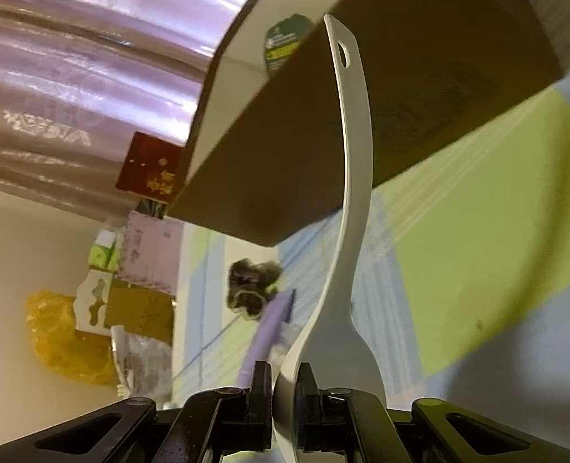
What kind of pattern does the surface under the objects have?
Green, blue and white blocks or stripes

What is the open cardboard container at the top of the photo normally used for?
Storing or carrying things

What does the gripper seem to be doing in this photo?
Holding up a white utensil

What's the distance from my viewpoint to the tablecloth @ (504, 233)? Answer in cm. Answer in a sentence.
From the look of it, the tablecloth @ (504, 233) is 18.5cm from the camera.

